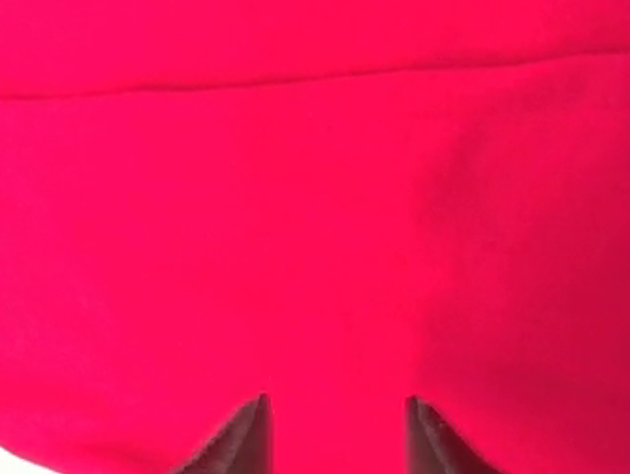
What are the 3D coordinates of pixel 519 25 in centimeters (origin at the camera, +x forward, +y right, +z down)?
(15.7, 4.3, -4.4)

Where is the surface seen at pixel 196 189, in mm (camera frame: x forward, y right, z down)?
(211, -33, -13)

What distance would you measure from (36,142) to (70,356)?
0.232ft

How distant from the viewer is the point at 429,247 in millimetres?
172

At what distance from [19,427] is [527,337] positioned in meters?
0.195

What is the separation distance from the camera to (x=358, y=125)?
18.1 centimetres

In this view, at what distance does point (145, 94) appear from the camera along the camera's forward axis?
218 millimetres

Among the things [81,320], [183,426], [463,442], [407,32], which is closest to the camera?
[463,442]

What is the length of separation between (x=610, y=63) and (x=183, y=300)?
0.131 metres

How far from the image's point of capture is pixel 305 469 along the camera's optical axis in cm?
19.7

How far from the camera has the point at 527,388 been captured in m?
0.161

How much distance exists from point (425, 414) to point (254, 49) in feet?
0.360

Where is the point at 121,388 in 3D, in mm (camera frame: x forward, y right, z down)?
(235, -62, 49)

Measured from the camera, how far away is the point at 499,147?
16.1 centimetres

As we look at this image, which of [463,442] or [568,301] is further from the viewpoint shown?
[568,301]

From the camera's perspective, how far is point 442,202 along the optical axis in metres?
0.170

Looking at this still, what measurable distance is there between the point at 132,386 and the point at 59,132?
0.273 feet

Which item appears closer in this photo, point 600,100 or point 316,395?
point 600,100

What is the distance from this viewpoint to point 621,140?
0.482 ft

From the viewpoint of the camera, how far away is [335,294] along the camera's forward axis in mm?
188

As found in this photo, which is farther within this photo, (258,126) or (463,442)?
(258,126)

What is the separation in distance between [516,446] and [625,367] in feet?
0.102

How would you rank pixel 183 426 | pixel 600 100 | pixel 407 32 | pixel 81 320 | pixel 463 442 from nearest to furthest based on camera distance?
pixel 463 442 < pixel 600 100 < pixel 407 32 < pixel 183 426 < pixel 81 320
